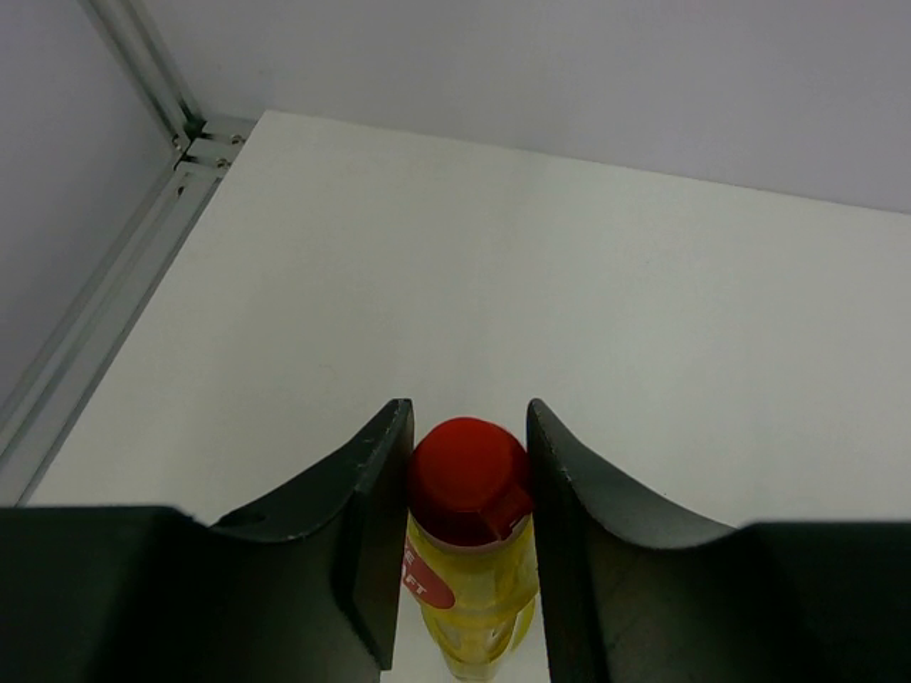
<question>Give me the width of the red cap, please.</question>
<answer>1.1 inches.</answer>
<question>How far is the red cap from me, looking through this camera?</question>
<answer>4.6 inches.</answer>
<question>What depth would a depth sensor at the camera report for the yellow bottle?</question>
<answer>5.1 inches.</answer>
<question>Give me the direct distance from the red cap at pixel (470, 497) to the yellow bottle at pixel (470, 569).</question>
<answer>1.0 inches.</answer>
